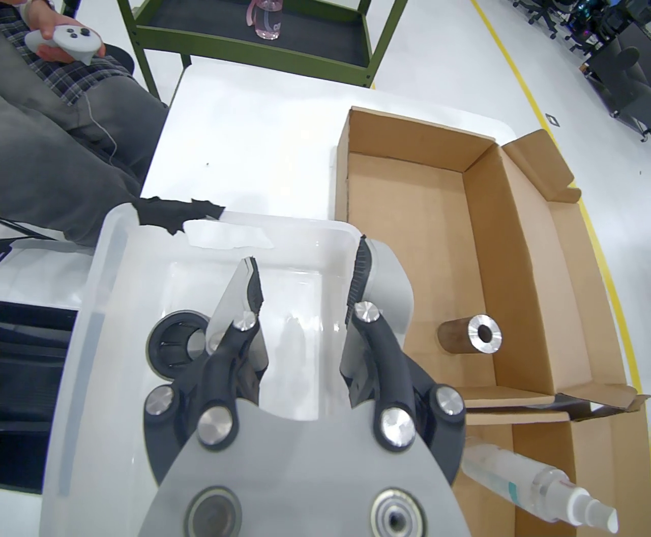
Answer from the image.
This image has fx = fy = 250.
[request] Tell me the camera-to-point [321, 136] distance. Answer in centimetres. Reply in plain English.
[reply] The depth of point [321, 136] is 36.0 centimeters.
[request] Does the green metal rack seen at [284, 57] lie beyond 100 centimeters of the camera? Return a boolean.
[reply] False
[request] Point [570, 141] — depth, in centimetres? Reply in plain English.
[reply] The depth of point [570, 141] is 159.5 centimeters.
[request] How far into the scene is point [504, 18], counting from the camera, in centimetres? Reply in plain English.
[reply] In camera coordinates, point [504, 18] has a depth of 220.5 centimeters.
